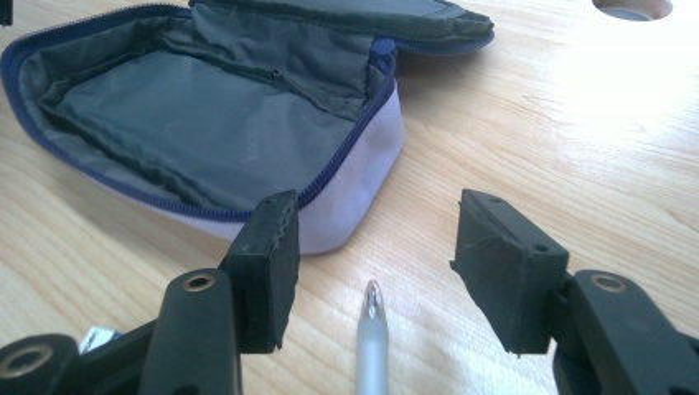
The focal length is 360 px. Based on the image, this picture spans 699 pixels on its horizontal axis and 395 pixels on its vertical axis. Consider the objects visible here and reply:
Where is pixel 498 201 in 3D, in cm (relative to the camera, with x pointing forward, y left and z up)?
(9.1, -3.8, -0.1)

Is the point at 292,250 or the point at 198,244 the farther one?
the point at 198,244

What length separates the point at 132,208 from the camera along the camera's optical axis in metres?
0.186

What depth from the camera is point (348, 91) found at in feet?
0.682

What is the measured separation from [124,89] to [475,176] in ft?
0.730

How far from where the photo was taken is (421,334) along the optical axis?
13.6 centimetres

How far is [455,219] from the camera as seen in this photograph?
16.4cm

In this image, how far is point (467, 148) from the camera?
7.43 inches

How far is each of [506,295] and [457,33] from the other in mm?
154

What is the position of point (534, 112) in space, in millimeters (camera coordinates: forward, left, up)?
(200, -104, 47)

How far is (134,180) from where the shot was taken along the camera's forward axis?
16.6 centimetres

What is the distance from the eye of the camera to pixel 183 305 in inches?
2.37

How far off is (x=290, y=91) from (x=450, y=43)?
0.095m

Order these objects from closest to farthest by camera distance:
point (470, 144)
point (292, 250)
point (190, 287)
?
point (190, 287), point (292, 250), point (470, 144)

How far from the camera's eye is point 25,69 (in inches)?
7.89

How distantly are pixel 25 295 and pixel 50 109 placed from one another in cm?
10.9

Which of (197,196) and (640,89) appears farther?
(640,89)

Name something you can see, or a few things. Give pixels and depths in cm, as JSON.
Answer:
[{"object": "pen", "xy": [371, 346], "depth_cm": 12.8}]
